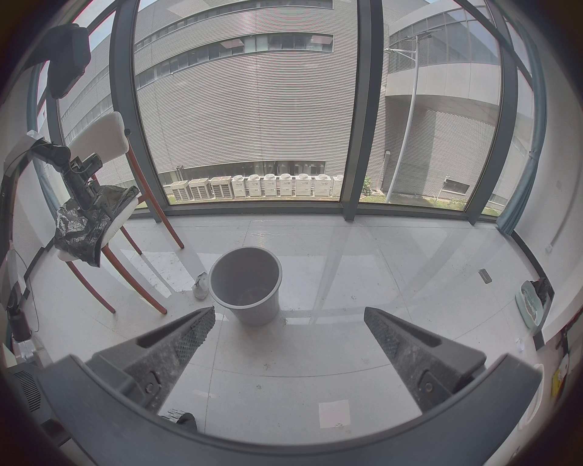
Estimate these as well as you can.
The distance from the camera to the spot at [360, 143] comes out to 28.5 inches.
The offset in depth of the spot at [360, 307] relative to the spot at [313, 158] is -13.0 inches.
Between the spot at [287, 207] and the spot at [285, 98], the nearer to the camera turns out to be the spot at [285, 98].
